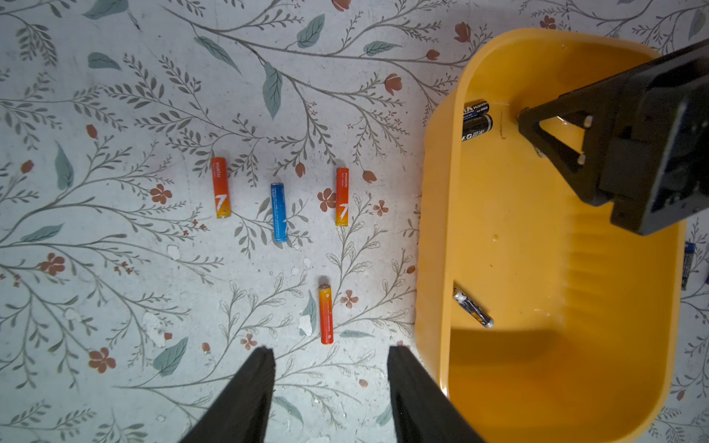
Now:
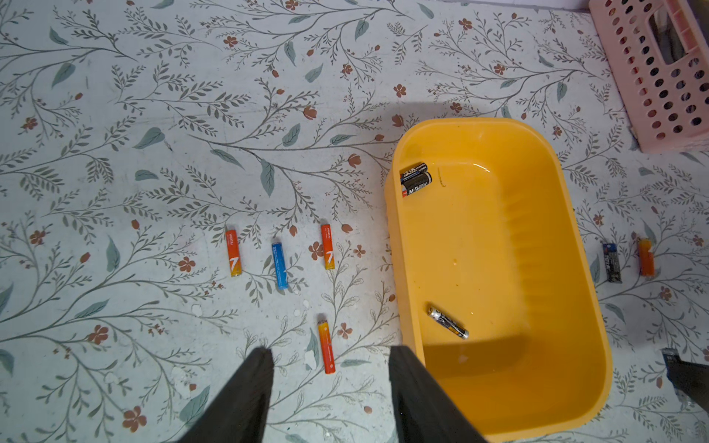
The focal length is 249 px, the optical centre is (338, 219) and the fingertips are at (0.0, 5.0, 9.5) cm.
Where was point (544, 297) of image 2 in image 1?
[595, 296]
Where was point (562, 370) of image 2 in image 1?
[595, 380]
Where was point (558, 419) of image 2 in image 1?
[585, 437]
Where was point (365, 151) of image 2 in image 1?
[409, 73]
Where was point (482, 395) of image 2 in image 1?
[495, 393]
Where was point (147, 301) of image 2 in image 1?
[111, 232]
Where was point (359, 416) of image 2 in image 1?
[353, 388]
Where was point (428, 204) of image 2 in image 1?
[479, 159]
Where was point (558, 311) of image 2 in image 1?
[610, 315]
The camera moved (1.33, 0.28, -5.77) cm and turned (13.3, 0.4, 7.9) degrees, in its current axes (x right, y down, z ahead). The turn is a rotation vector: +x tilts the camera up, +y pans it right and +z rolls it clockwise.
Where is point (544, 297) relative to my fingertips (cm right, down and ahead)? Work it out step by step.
Match in image 1: (595, 296)
Lens distortion: small
Without the rotation = (595, 296) rotated by (-13.3, -0.4, -7.9) degrees = (627, 323)
Shift in x = 627 − 544 = 83 px
Pixels from centre = 627 − 338 = 289 px
Depth = (focal length × move right − pixels from centre × move ahead) / shift = (249 × 1.33 − 289 × (-5.77)) / 83 = (331.17 − (-1667.53)) / 83 = 1998.7 / 83 = 24.1 cm
Right of the camera ≈ 20.1 cm
Down from the camera ≈ 7.2 cm
From the fingertips = (right, down, depth) − fingertips = (20.1, 7.2, 24.1) − (0.0, 5.0, 9.5) = (20.1, 2.2, 14.6) cm
Between the fingers? no
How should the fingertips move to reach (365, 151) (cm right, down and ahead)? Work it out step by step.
Match in image 1: (409, 73)
Lens distortion: small, but non-square pixels can throw off triangulation
Depth ≈ 28.3 cm
Right of the camera ≈ 3.0 cm
Down from the camera ≈ -7.2 cm
From the fingertips = (right, down, depth) − fingertips = (3.0, -7.2, 28.3) − (0.0, 5.0, 9.5) = (3.0, -12.2, 18.8) cm
Between the fingers? no
